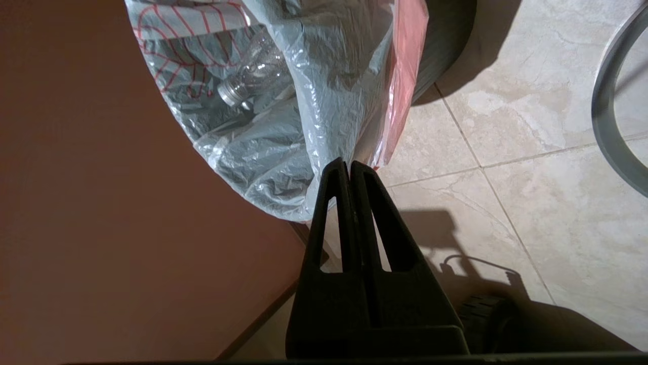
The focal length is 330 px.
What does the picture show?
A black gripper is at the edge of a grey plastic bag with a clear plastic bottle inside, above a beige tiled floor beside a brown surface.

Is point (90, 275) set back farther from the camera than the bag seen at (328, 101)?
Yes

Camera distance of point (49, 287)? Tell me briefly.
Close to 0.673 m.

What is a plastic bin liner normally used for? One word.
Trash

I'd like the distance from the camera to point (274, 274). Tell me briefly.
About 0.959 m from the camera.

